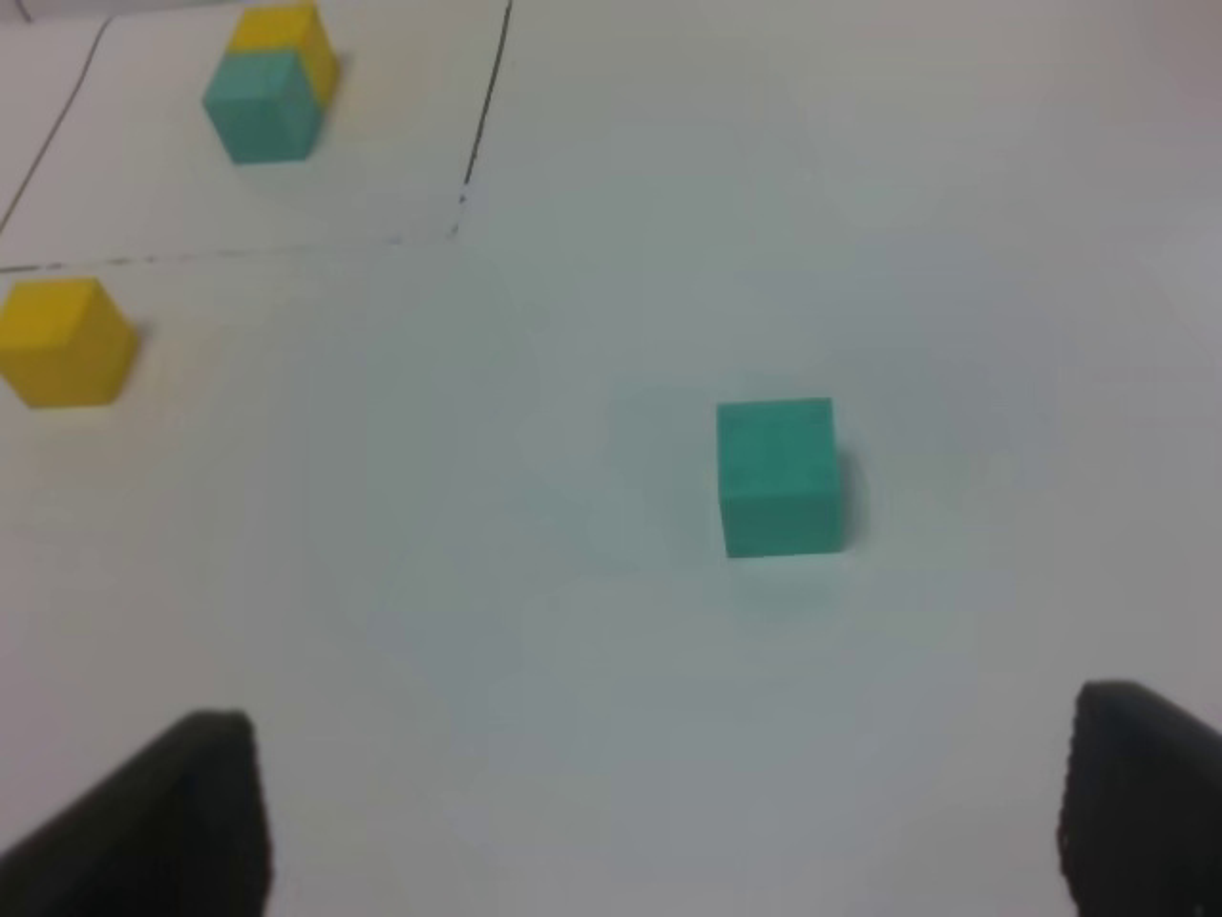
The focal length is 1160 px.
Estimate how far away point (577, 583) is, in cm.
42.0
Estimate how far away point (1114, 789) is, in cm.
10.7
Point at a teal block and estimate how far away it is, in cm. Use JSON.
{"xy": [778, 476], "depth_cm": 39.2}
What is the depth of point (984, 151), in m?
0.540
